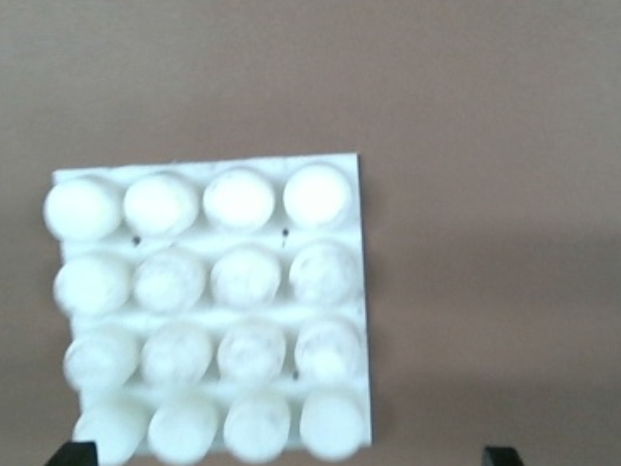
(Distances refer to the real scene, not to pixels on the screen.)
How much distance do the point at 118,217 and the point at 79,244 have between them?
2.2cm

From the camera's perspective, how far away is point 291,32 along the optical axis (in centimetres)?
26.6

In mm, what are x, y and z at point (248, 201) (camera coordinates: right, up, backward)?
(-24, 13, -257)

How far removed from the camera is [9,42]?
0.276 metres

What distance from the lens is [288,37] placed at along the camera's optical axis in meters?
0.267

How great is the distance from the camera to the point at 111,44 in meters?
0.273

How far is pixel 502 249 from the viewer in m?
0.274

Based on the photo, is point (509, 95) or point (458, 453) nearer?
point (509, 95)

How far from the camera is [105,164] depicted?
282mm

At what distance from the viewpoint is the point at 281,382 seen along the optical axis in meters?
0.288

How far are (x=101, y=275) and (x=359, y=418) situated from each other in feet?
0.398

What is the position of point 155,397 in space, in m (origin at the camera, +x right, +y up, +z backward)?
(-0.068, -0.072, -0.290)

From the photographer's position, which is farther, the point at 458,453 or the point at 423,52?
the point at 458,453

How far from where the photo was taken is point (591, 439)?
0.284 metres

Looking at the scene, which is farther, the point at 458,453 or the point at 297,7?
the point at 458,453

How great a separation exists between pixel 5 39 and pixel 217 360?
0.536ft

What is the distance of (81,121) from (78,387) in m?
0.112

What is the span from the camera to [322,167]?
25.7cm

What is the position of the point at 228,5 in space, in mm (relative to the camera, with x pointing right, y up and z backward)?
(-34, 93, -267)

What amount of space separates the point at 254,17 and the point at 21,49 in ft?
0.328

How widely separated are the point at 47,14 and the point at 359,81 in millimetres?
133
